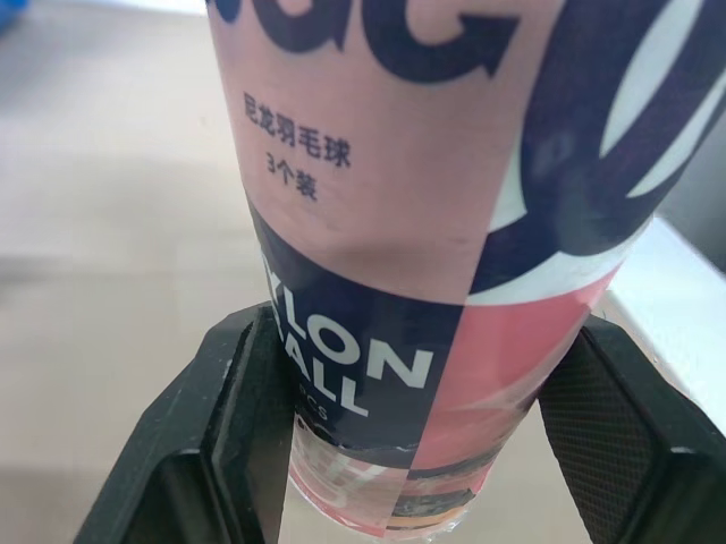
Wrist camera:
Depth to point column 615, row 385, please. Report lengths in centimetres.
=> Approx. 6 centimetres
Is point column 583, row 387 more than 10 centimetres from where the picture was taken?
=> No
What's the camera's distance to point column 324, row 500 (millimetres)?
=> Approx. 91 millimetres
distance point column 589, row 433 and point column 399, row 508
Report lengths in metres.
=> Approx. 0.04 metres
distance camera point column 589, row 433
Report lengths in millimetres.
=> Approx. 69 millimetres
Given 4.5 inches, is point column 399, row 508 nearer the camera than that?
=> Yes
